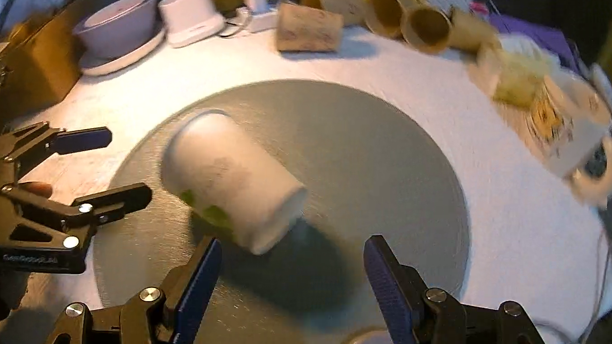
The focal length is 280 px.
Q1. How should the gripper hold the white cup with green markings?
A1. Gently, so it isn't crushed.

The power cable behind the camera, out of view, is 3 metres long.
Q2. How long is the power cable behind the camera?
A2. 3 metres

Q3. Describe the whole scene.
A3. A pale cup with green markings is tilted over a round grey surface on a white tabletop, with dark gripper fingers around it. More cups and containers sit around the edges, including brown ones at the back and a white mug on the right. The light is warm on the left and cooler on the right.

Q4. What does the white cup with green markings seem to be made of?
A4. It looks like it is made of paper.

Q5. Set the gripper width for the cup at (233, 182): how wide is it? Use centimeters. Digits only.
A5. 5.7

